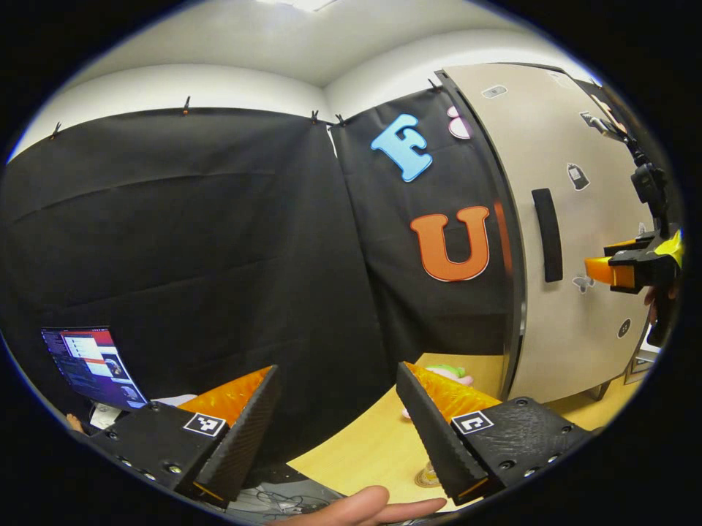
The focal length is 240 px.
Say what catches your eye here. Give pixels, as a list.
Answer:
- cabinet door [579, 307]
- laptop screen [93, 365]
- wooden tabletop [382, 445]
- coaster [428, 478]

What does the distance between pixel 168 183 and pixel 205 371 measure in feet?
2.34

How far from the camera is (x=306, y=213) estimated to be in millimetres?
894

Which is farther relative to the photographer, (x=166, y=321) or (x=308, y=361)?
(x=308, y=361)

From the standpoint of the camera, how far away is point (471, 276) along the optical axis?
2.518 ft

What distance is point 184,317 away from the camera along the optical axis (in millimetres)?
573

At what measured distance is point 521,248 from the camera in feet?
1.02

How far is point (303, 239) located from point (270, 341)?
1.488 ft

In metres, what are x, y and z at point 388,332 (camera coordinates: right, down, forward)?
(0.177, 0.369, 1.035)

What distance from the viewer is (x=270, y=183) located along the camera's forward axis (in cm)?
79.3

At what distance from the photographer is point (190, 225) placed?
0.59m

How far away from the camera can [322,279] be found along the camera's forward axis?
918 mm

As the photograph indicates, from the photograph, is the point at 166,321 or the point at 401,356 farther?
the point at 401,356

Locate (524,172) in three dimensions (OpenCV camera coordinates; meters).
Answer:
(0.288, -0.169, 0.278)

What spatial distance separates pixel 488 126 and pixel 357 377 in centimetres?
113.6

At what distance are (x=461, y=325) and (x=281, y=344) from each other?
0.69 meters

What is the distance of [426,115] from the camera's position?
0.77m

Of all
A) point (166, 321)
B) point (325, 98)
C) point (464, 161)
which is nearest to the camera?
point (166, 321)
